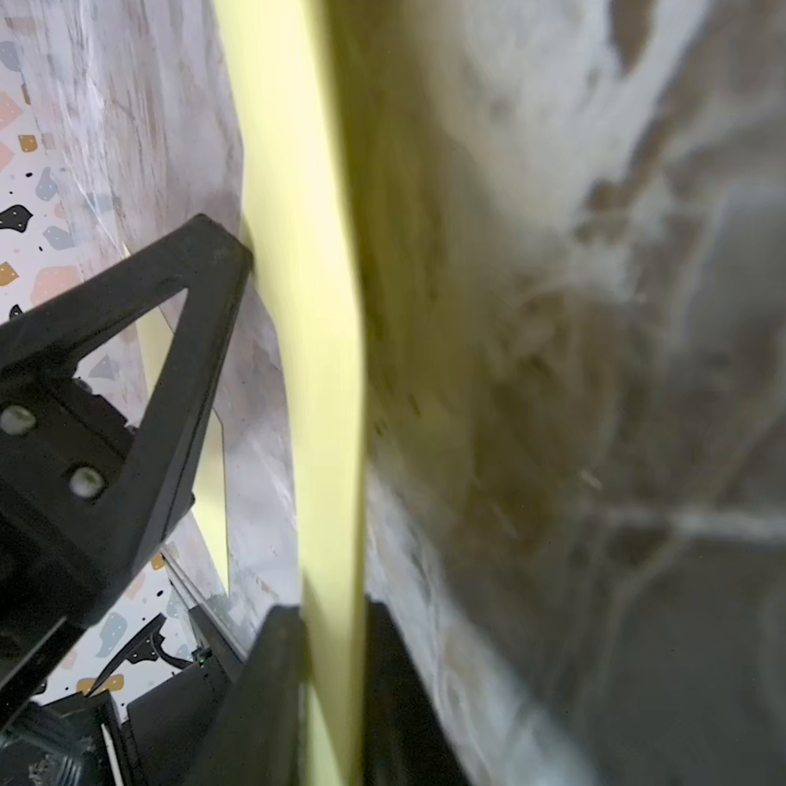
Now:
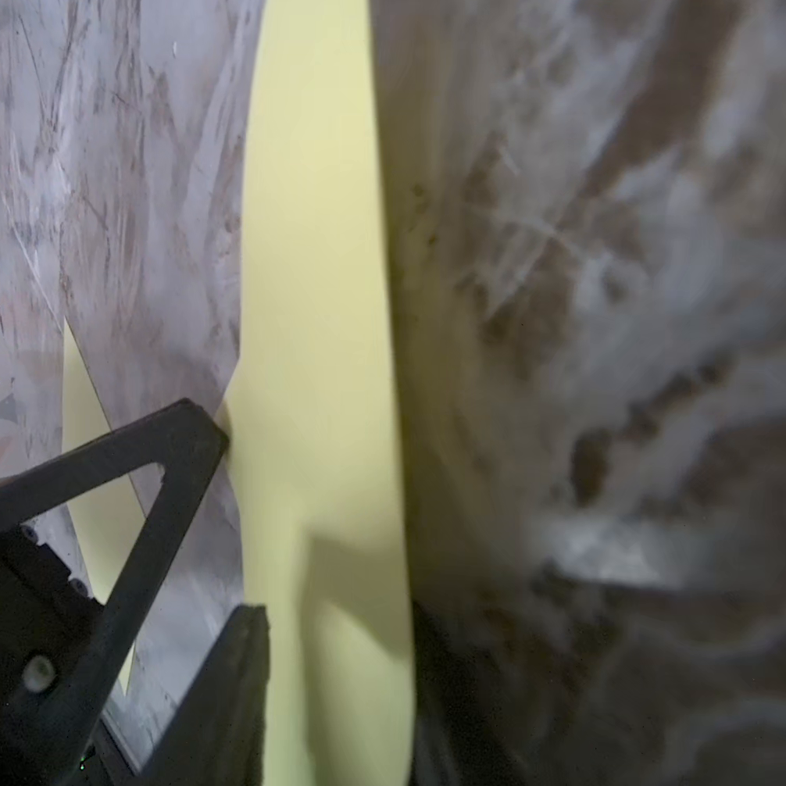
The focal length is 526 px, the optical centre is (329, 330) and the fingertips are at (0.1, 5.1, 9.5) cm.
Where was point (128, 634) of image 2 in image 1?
[175, 447]
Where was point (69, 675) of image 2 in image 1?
[115, 482]
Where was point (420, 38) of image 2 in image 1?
out of view
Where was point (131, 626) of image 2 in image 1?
[178, 437]
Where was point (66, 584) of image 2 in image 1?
[122, 429]
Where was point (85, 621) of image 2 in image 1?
[130, 442]
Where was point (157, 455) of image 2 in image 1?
[176, 270]
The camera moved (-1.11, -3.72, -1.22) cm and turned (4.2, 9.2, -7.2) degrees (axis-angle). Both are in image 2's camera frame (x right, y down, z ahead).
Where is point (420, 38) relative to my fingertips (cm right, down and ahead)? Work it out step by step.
In image 1: out of view, so can't triangulate
Depth by eye ≈ 7.8 cm
Right of the camera ≈ 1.4 cm
Down from the camera ≈ -4.1 cm
From the fingertips = (right, down, depth) - fingertips = (1.4, -4.1, 7.8) - (0.1, 5.1, 9.5) = (1.3, -9.2, -1.7) cm
Would closing now pinch that exact spot? no
